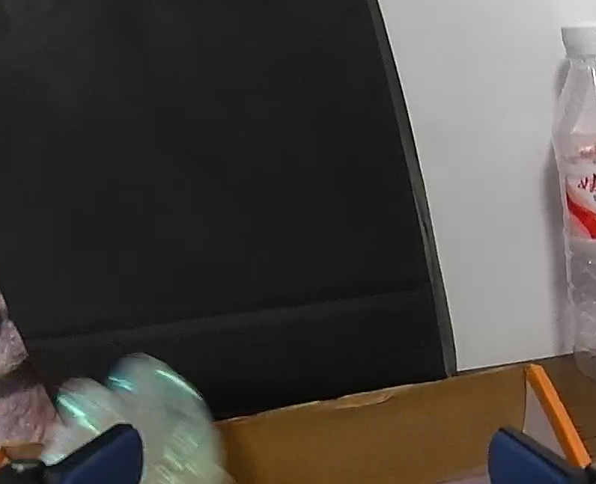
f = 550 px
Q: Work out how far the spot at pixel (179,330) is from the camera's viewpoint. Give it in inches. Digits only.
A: 11.2
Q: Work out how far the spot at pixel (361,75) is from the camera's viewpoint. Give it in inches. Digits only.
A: 8.5
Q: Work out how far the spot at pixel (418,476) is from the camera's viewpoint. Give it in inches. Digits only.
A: 11.0
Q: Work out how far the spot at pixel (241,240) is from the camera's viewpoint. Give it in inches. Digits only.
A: 10.1
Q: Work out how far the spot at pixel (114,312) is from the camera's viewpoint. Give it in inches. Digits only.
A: 11.4
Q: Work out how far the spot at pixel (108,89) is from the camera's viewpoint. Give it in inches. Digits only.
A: 9.6
